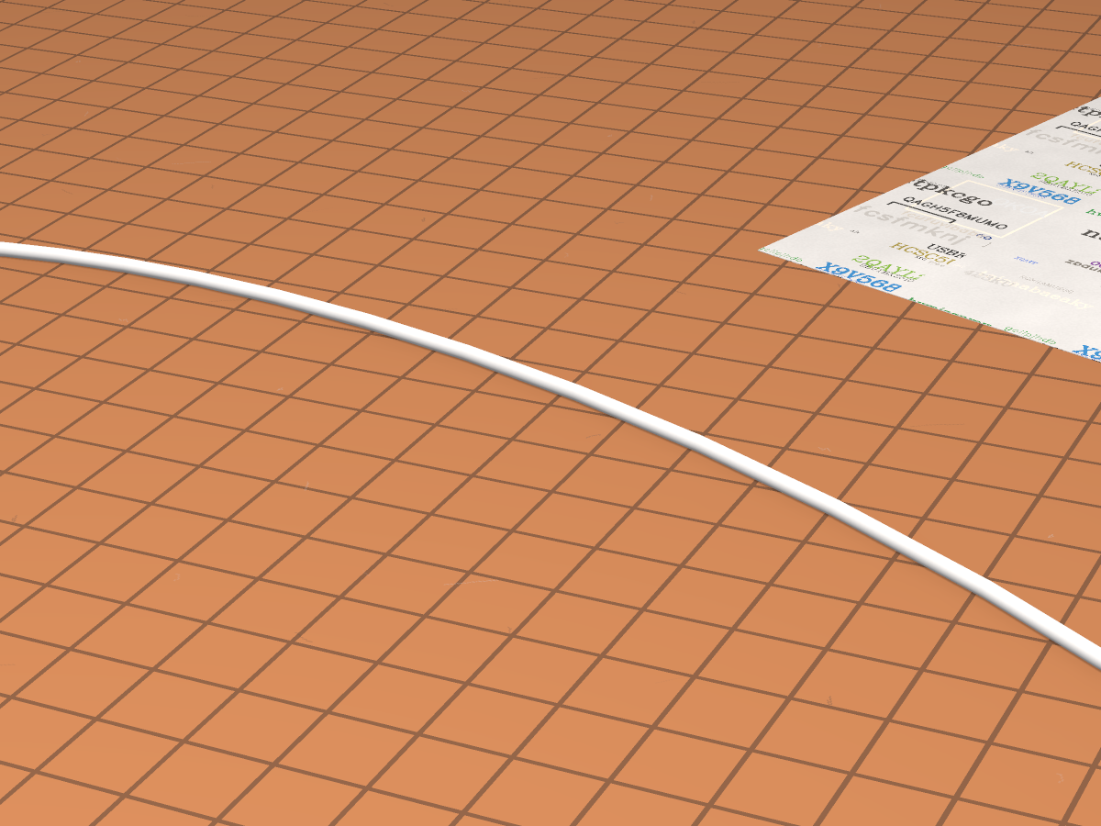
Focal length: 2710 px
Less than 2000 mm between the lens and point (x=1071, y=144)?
yes
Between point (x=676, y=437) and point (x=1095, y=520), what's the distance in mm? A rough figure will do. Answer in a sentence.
They're about 106 mm apart.
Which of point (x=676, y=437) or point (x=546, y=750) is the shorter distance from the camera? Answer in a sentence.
It's point (x=546, y=750).
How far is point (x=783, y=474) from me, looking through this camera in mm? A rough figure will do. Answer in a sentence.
The depth is 657 mm.
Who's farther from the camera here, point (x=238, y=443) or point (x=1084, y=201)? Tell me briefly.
Point (x=1084, y=201).
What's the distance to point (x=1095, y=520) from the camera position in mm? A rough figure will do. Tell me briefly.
Close to 640 mm.
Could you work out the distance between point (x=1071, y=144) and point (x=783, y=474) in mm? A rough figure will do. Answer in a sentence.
It's about 258 mm.
